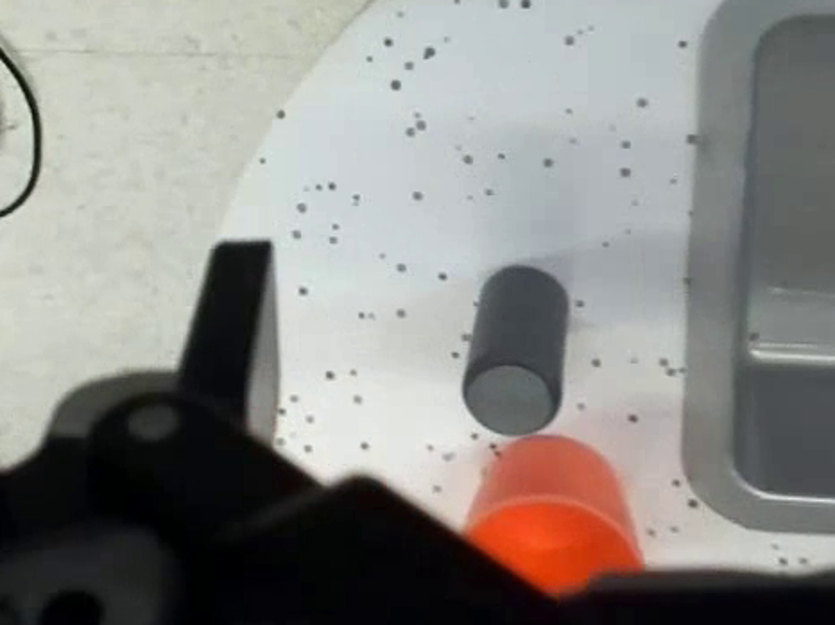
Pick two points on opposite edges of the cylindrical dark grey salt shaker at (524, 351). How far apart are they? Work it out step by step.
Actual size: about 2.5 cm
Edge pixels: (472, 342), (564, 359)
Apparent size = sqrt((564 - 472)^2 + (359 - 342)^2) = 94 px
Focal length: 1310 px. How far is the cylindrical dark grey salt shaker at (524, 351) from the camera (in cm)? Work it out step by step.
Depth = focal length * actual size / apparent size = 1310 * 2.5 / 94 = 34.8 cm
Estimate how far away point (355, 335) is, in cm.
42.0
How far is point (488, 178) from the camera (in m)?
0.393
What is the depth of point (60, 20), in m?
1.002
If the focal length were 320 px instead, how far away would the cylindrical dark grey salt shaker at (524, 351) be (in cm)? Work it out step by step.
Depth = focal length * actual size / apparent size = 320 * 2.5 / 94 = 8.5 cm
